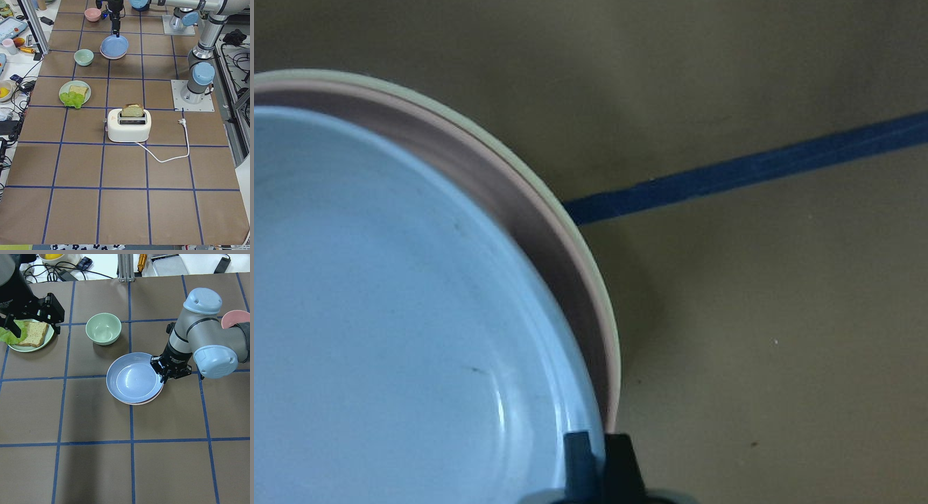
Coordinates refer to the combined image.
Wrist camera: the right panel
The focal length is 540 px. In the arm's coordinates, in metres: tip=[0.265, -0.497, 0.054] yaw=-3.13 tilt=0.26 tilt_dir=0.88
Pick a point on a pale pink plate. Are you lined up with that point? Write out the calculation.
Pale pink plate: at (487, 157)
Spot straight below the gripper: (606, 418)
Gap right in the picture: about -0.036 m
Gap up in the picture: about 0.089 m
Picture right, in the arm's axes = (cos(yaw), sin(yaw)) = (cos(-3.13), sin(-3.13)) = (-1.000, -0.012)
Picture up, in the arm's axes = (-sin(yaw), cos(yaw)) = (0.012, -1.000)
Move = gap right * picture right + gap up * picture up = -0.036 * (-1.000, -0.012) + 0.089 * (0.012, -1.000) = (0.037, -0.089) m
Goal = tip + move = (0.265, -0.497) + (0.037, -0.089) = (0.302, -0.586) m
Length of the move = sqrt(0.037^2 + (-0.089)^2) = 0.096 m
Lined up (within 0.02 m)? 0.096 >= 0.02, so no
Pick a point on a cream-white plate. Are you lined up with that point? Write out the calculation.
Cream-white plate: at (333, 75)
Spot straight below the gripper: (606, 418)
Gap right in the picture: about -0.082 m
Gap up in the picture: about 0.114 m
Picture right, in the arm's axes = (cos(yaw), sin(yaw)) = (cos(-3.13), sin(-3.13)) = (-1.000, -0.012)
Picture up, in the arm's axes = (-sin(yaw), cos(yaw)) = (0.012, -1.000)
Move = gap right * picture right + gap up * picture up = -0.082 * (-1.000, -0.012) + 0.114 * (0.012, -1.000) = (0.083, -0.113) m
Goal = tip + move = (0.265, -0.497) + (0.083, -0.113) = (0.348, -0.610) m
Length of the move = sqrt(0.083^2 + (-0.113)^2) = 0.140 m
Lined up (within 0.02 m)? 0.140 >= 0.02, so no
